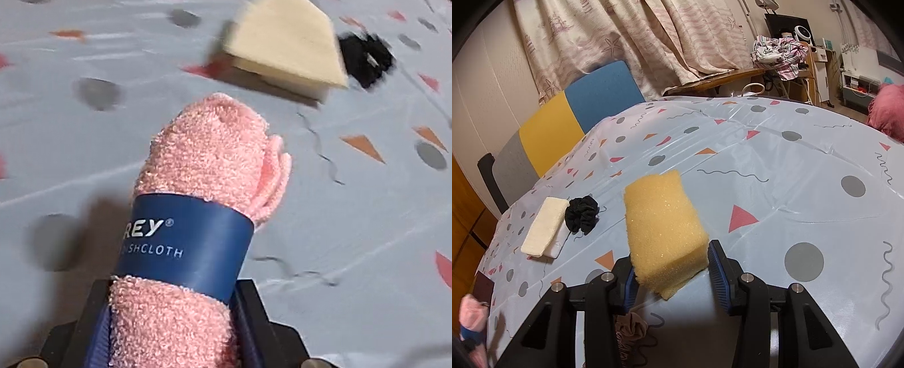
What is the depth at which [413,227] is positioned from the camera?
251mm

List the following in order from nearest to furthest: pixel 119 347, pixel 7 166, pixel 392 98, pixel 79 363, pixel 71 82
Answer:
pixel 79 363, pixel 119 347, pixel 7 166, pixel 71 82, pixel 392 98

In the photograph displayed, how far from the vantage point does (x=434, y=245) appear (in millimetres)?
244

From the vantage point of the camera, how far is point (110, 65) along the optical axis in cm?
28.0

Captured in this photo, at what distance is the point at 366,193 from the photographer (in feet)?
0.86

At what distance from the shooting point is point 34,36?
28.3cm

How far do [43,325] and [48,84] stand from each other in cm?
16.5

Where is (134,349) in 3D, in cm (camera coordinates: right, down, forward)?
(-2.3, 4.2, 9.6)

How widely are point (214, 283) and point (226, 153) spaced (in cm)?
3.9

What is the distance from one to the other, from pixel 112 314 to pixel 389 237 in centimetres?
19.0

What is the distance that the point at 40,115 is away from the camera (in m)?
0.23

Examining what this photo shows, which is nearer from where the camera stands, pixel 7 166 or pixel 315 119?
pixel 7 166

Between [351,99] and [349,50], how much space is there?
0.152 feet

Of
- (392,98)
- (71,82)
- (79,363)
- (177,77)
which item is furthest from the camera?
(392,98)

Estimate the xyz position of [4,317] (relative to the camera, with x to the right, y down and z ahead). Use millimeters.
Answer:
(-95, 60, 153)

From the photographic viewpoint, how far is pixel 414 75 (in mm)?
391

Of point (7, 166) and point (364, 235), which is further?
point (364, 235)

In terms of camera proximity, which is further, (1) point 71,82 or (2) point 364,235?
(1) point 71,82

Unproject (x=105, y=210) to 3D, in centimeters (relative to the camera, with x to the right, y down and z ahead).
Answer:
(-6.2, 1.3, 20.3)

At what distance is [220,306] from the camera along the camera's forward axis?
10.6cm

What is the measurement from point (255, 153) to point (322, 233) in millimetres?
120

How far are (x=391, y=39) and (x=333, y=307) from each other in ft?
1.17

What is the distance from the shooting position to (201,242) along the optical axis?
110 mm
